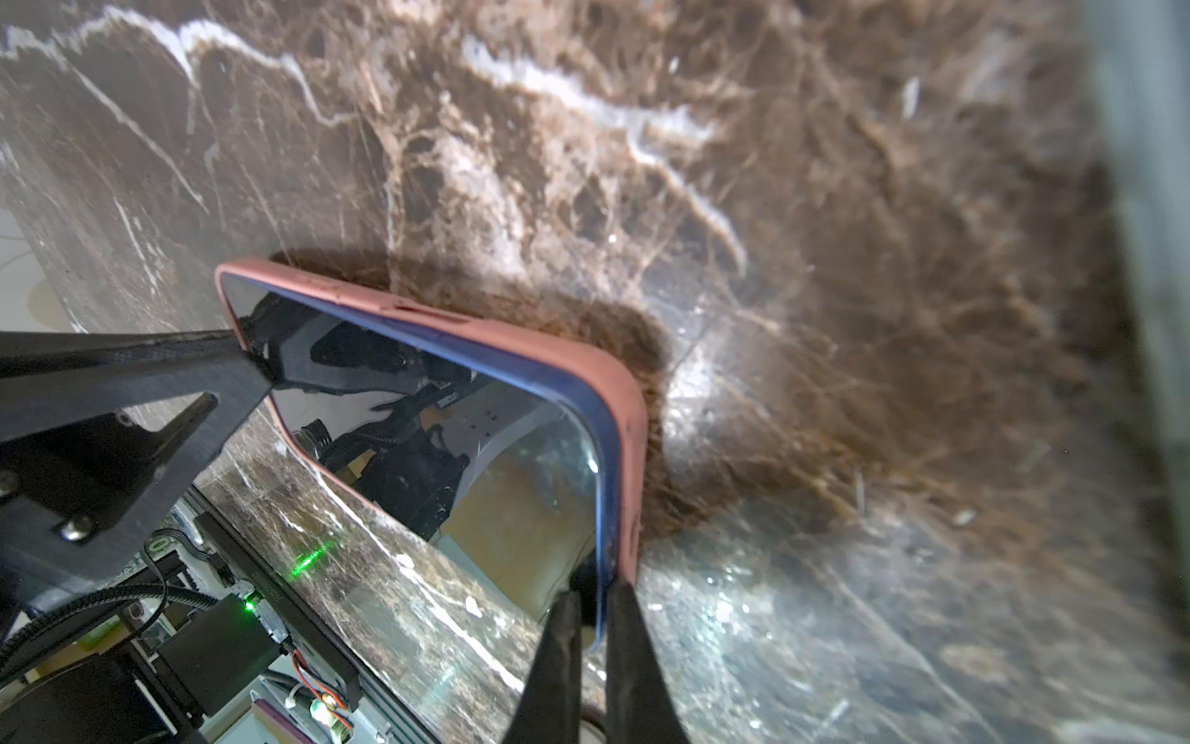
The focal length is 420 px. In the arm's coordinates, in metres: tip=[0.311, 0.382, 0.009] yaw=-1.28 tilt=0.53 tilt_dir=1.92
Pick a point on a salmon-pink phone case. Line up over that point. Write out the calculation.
Salmon-pink phone case: at (576, 376)
Spot straight below the gripper: (620, 554)
Error right in the picture ≈ -0.007 m
Error up in the picture ≈ 0.051 m
Picture right, in the arm's axes = (cos(yaw), sin(yaw)) = (cos(-1.28), sin(-1.28)) = (0.287, -0.958)
Picture up, in the arm's axes = (-sin(yaw), cos(yaw)) = (0.958, 0.287)
Move = error right × picture right + error up × picture up = -0.007 × (0.287, -0.958) + 0.051 × (0.958, 0.287) = (0.047, 0.021) m
Goal = tip + move = (0.311, 0.382) + (0.047, 0.021) = (0.358, 0.403) m
Distance to move = √(0.047² + 0.021²) = 0.051 m
Lined up to begin with (within 0.02 m)? 0.051 ≥ 0.02, so no
